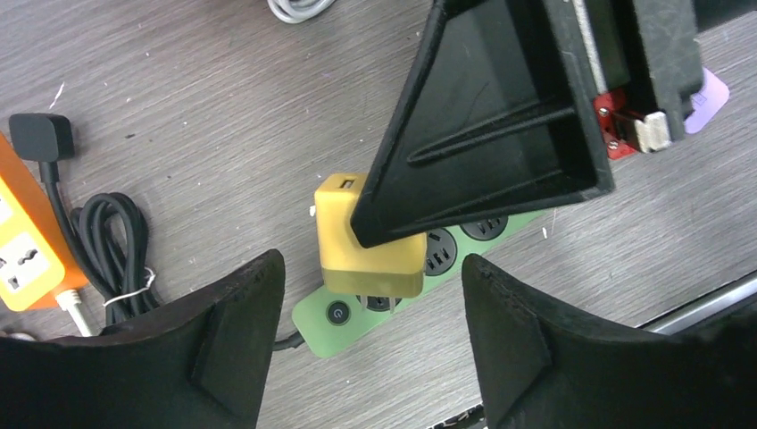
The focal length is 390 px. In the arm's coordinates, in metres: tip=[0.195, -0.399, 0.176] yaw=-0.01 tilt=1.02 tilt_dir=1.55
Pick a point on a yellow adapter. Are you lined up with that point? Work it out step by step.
Yellow adapter: pixel (377, 272)
Going straight down, the gripper lands at: (371, 263)
Gap right in the image ≈ 0.002 m
Gap up in the image ≈ -0.004 m
Image right, in the arm's axes = (cos(yaw), sin(yaw)) = (cos(-0.01), sin(-0.01)) = (1.000, -0.010)
Image up, in the arm's axes = (-sin(yaw), cos(yaw)) = (0.010, 1.000)
Move = gap right × image right + gap up × image up = 0.002 × (1.000, -0.010) + (-0.004) × (0.010, 1.000) = (0.002, -0.004) m
Goal = tip + move = (0.195, -0.399) + (0.002, -0.004) = (0.197, -0.403) m
Length of the move = √(0.002² + (-0.004)²) = 0.004 m
Lined up (within 0.02 m)? 0.004 < 0.02, so yes
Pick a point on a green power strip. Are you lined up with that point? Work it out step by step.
Green power strip: pixel (329, 316)
Going straight down, the gripper lands at: (371, 263)
Gap right in the image ≈ -0.030 m
Gap up in the image ≈ -0.034 m
Image right, in the arm's axes = (cos(yaw), sin(yaw)) = (cos(-0.01), sin(-0.01)) = (1.000, -0.010)
Image up, in the arm's axes = (-sin(yaw), cos(yaw)) = (0.010, 1.000)
Move = gap right × image right + gap up × image up = -0.030 × (1.000, -0.010) + (-0.034) × (0.010, 1.000) = (-0.030, -0.034) m
Goal = tip + move = (0.195, -0.399) + (-0.030, -0.034) = (0.165, -0.433) m
Length of the move = √((-0.030)² + (-0.034)²) = 0.045 m
Lined up (within 0.02 m)? 0.045 ≥ 0.02, so no
